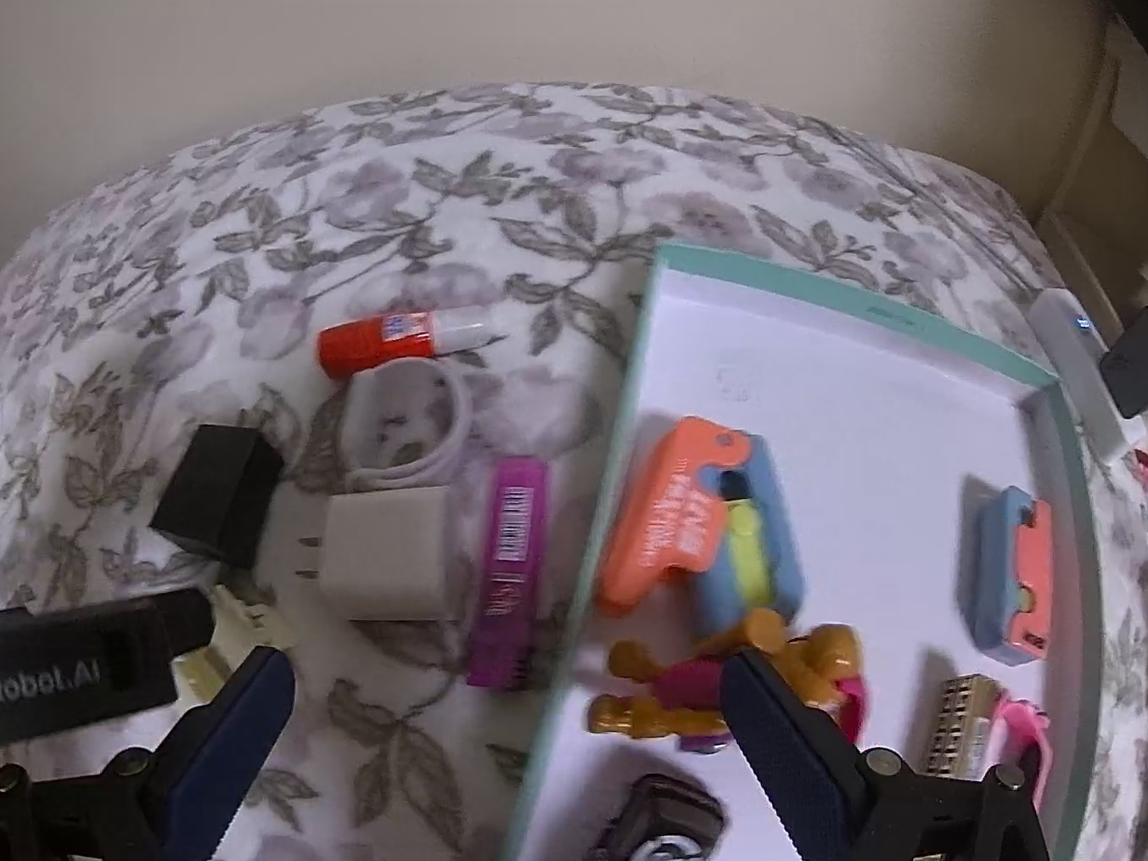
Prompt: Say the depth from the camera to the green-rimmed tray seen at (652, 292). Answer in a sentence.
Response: The z-distance from the camera to the green-rimmed tray seen at (652, 292) is 0.184 meters.

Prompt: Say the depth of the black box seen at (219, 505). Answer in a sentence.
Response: The z-distance from the camera to the black box seen at (219, 505) is 0.174 meters.

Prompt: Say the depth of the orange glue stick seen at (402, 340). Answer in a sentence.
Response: The z-distance from the camera to the orange glue stick seen at (402, 340) is 0.207 meters.

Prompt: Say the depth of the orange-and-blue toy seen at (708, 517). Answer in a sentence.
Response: The z-distance from the camera to the orange-and-blue toy seen at (708, 517) is 0.152 meters.

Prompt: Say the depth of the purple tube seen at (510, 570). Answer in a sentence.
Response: The z-distance from the camera to the purple tube seen at (510, 570) is 0.169 meters.

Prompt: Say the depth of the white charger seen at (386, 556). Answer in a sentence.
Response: The z-distance from the camera to the white charger seen at (386, 556) is 0.159 meters.

